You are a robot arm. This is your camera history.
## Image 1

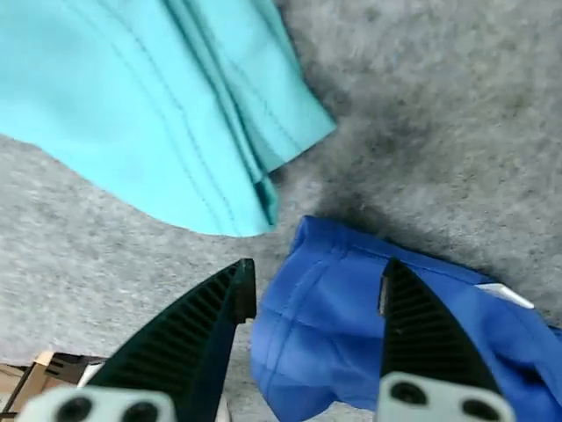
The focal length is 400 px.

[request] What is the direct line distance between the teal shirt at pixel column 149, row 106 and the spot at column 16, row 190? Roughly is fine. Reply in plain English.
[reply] The distance of the teal shirt at pixel column 149, row 106 from the spot at column 16, row 190 is about 9 cm.
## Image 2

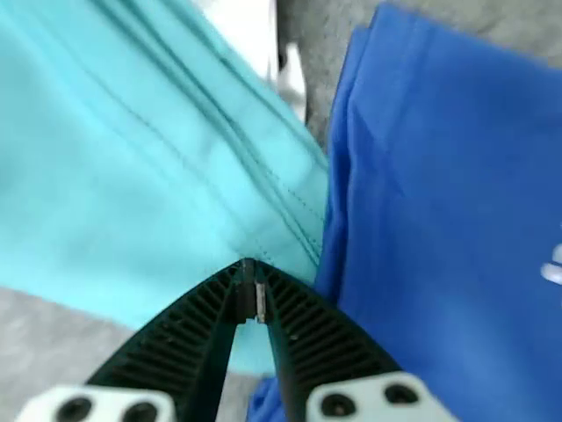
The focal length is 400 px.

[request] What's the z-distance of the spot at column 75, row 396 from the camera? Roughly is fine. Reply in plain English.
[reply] Seen from the camera, the spot at column 75, row 396 lies at a depth of 7 cm.
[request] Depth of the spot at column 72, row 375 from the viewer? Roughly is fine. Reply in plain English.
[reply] The distance from the camera to the spot at column 72, row 375 comes out to 15 cm.
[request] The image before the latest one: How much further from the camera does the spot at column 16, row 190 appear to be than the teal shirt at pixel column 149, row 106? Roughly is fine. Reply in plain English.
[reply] The extra depth of the spot at column 16, row 190 over the teal shirt at pixel column 149, row 106 is 5 cm.
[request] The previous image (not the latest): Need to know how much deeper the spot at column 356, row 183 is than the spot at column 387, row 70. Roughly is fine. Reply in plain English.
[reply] Subtracting the depth of the spot at column 387, row 70 from that of the spot at column 356, row 183 gives 3 cm.
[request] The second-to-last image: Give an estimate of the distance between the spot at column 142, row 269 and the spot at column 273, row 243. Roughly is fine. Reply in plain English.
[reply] The segment joining the spot at column 142, row 269 and the spot at column 273, row 243 has a length of 6 cm.
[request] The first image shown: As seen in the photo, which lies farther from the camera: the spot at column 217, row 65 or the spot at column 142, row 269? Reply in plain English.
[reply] Of the two, the spot at column 217, row 65 and the spot at column 142, row 269, the farther is the spot at column 142, row 269.
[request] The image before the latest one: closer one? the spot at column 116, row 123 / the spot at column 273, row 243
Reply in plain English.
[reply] Of the spot at column 116, row 123 and the spot at column 273, row 243, the camera is closer to the spot at column 116, row 123.
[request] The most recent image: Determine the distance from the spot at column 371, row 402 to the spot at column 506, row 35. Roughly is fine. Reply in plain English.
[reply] The actual distance between the spot at column 371, row 402 and the spot at column 506, row 35 is close to 11 cm.
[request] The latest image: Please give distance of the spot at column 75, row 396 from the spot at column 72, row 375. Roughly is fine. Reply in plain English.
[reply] The distance separating the spot at column 75, row 396 and the spot at column 72, row 375 is roughly 8 cm.
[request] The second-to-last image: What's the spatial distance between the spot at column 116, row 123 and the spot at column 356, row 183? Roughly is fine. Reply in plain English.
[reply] Going straight from the spot at column 116, row 123 to the spot at column 356, row 183 covers 8 cm.
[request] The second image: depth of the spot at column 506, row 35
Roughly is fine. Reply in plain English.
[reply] The picture puts the spot at column 506, row 35 at a depth of 12 cm.
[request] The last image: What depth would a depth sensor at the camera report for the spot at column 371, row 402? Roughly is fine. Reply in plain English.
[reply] The spot at column 371, row 402 lies at roughly 7 cm from the camera.
